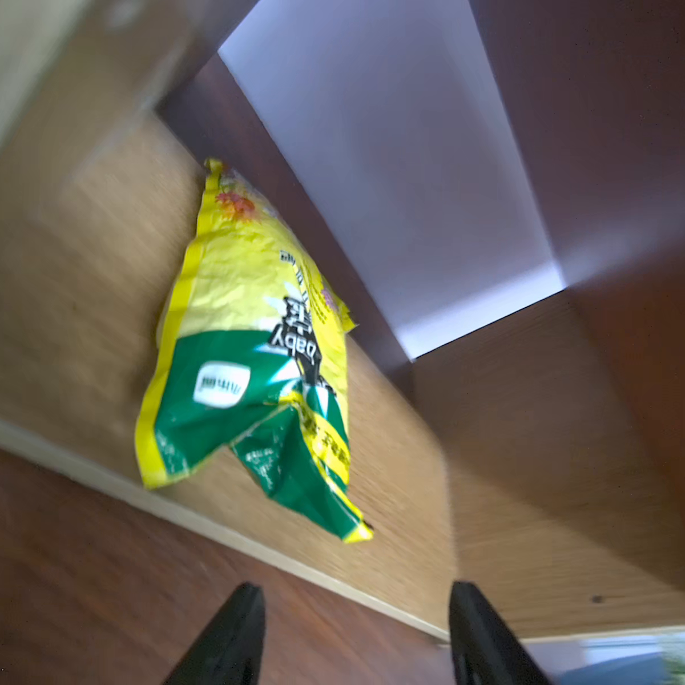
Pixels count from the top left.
[request] What's the spacing between the jaw tips and the larger yellow-green bag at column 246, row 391?
[reply] 5.8 cm
